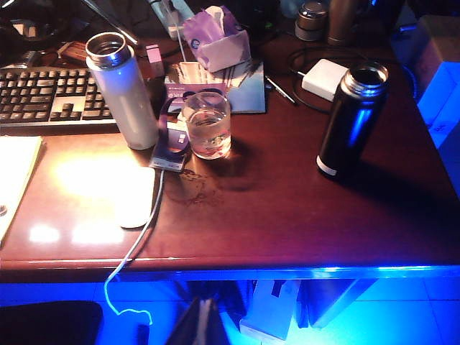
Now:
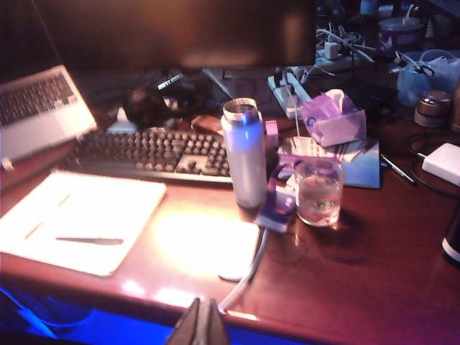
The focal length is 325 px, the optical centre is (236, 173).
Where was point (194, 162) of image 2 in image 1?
[70, 105]
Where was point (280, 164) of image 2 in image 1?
[169, 96]
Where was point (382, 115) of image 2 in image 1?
[267, 29]
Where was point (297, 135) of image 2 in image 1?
[183, 60]
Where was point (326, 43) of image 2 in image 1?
out of view
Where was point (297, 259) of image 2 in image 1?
[195, 195]
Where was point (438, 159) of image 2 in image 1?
[315, 77]
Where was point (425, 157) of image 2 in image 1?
[304, 76]
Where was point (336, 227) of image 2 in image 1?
[228, 157]
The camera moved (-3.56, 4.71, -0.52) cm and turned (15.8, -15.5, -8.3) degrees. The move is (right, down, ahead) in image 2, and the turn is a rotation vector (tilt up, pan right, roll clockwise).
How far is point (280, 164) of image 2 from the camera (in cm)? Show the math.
In image 1: (169, 96)
Lens distortion: small
Without the rotation = (169, 96) rotated by (-15.8, 15.5, 8.3) degrees = (264, 186)
Disparity in y = 186 - 164 = 22 px
Pixels from centre = 186 - 173 = 13 px
Depth = (focal length · move down - pixels from centre · move ahead) / disparity = (325 · 4.71 - 13 · (-0.52)) / 22 = (1530.75 - (-6.76)) / 22 = 1537.51 / 22 = 69.9 cm
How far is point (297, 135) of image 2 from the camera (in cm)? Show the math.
In image 1: (183, 60)
Lens distortion: small
Without the rotation = (183, 60) rotated by (-15.8, 15.5, 8.3) degrees = (282, 154)
Disparity in y = 154 - 135 = 19 px
Pixels from centre = 154 - 173 = -19 px
Depth = (focal length · move down - pixels from centre · move ahead) / disparity = (325 · 4.71 - (-19) · (-0.52)) / 19 = (1530.75 - 9.88) / 19 = 1520.87 / 19 = 80.0 cm
